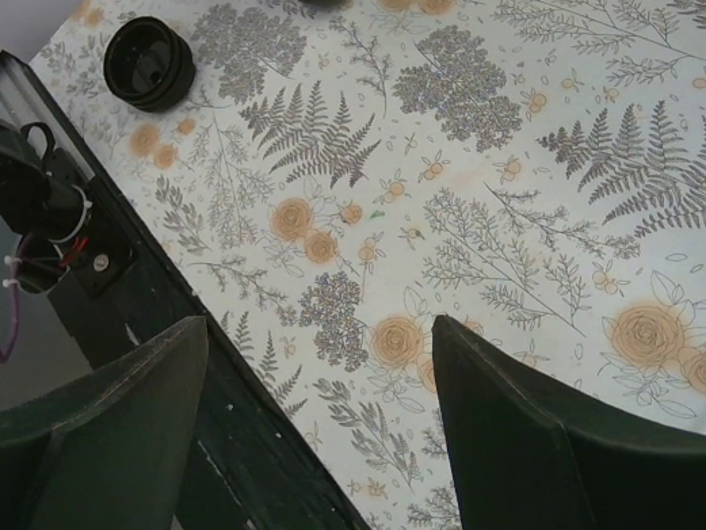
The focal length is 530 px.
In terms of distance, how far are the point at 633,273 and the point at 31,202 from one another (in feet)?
1.668

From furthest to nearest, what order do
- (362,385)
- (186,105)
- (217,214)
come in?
1. (186,105)
2. (217,214)
3. (362,385)

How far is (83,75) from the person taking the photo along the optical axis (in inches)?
24.82

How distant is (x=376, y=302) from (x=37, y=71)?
0.566 metres

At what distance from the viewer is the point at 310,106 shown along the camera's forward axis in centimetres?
50.3

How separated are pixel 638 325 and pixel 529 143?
0.518 feet

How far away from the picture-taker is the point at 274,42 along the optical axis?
0.539 m

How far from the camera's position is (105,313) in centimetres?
52.6

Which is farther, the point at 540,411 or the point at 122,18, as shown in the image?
the point at 122,18

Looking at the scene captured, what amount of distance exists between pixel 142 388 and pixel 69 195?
1.658 feet

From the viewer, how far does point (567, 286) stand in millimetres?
390

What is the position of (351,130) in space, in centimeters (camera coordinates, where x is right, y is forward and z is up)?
(-0.2, 48.2, 12.1)

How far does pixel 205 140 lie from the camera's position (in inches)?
21.16

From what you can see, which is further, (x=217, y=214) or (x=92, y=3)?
(x=92, y=3)

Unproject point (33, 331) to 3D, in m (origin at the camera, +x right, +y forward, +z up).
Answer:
(-0.345, 0.553, -0.072)

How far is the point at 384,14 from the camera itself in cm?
50.2

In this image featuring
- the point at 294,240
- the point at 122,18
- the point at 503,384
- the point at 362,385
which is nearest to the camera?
the point at 503,384

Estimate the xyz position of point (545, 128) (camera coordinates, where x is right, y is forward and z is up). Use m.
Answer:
(0.151, 0.424, 0.107)

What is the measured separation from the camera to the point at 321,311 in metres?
0.448

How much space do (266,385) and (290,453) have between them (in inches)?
2.30

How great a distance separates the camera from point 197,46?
0.575 meters

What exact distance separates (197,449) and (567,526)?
43.6cm

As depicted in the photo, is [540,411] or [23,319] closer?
[540,411]
